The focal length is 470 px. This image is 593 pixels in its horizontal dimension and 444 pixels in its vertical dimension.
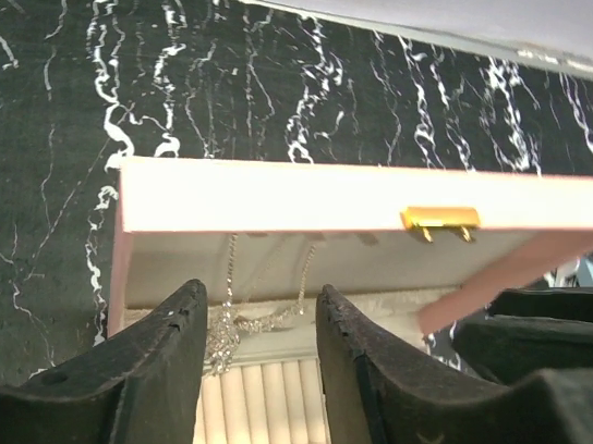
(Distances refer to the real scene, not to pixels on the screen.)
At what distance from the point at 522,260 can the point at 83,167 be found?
0.33 m

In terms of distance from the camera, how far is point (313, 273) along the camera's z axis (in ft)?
0.82

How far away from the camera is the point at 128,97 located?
1.351 ft

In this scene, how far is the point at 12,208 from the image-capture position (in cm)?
34.5

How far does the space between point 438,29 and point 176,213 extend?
567 millimetres

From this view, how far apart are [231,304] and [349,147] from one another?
0.909 ft

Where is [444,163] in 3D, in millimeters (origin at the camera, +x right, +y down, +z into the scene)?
(164, -65, 538)

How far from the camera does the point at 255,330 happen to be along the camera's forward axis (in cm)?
28.8

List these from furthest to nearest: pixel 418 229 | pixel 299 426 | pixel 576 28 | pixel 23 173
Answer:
1. pixel 576 28
2. pixel 23 173
3. pixel 299 426
4. pixel 418 229

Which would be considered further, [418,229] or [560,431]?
[418,229]

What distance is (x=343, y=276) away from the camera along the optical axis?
265 mm

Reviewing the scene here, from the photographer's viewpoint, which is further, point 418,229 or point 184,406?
point 418,229

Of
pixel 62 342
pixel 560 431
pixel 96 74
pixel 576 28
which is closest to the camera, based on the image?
pixel 560 431

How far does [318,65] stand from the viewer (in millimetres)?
511

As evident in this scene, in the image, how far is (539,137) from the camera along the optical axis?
61.7cm

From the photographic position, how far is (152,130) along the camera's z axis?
16.20 inches

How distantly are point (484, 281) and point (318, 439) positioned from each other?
0.15 meters

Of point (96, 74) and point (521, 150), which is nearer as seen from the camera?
point (96, 74)

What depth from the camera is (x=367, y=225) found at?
167 millimetres

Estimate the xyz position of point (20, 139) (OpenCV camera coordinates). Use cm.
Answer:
(-22.0, -6.6, 36.3)

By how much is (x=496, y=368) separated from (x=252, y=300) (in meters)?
0.15

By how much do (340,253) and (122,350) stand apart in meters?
0.16

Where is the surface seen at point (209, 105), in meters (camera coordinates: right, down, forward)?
(-0.082, -0.110, 0.442)
